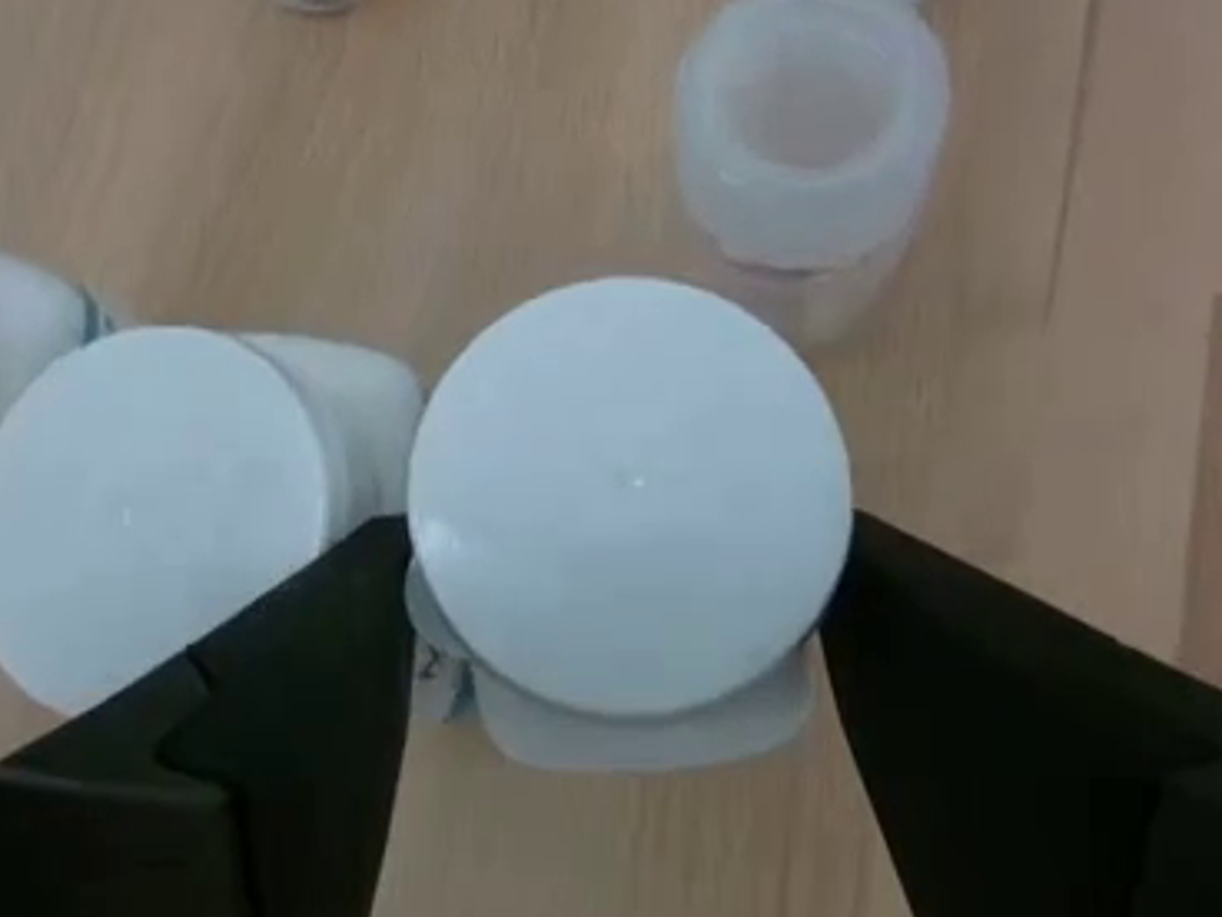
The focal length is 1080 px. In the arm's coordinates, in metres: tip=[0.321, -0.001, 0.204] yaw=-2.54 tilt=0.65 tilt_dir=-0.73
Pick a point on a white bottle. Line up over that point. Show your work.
White bottle: at (629, 506)
Going straight down, the gripper lands at: (614, 565)
Gap right in the picture ≈ 0.003 m
Gap up in the picture ≈ 0.004 m
Picture right, in the arm's axes = (cos(yaw), sin(yaw)) = (cos(-2.54), sin(-2.54)) = (-0.824, -0.566)
Picture up, in the arm's axes = (-sin(yaw), cos(yaw)) = (0.566, -0.824)
Move = gap right * picture right + gap up * picture up = 0.003 * (-0.824, -0.566) + 0.004 * (0.566, -0.824) = (0.000, -0.005) m
Target = tip + move = (0.321, -0.001) + (0.000, -0.005) = (0.321, -0.006) m
Length of the move = sqrt(0.000^2 + (-0.005)^2) = 0.005 m
Already lined up (within 0.02 m)? 0.005 < 0.02, so yes
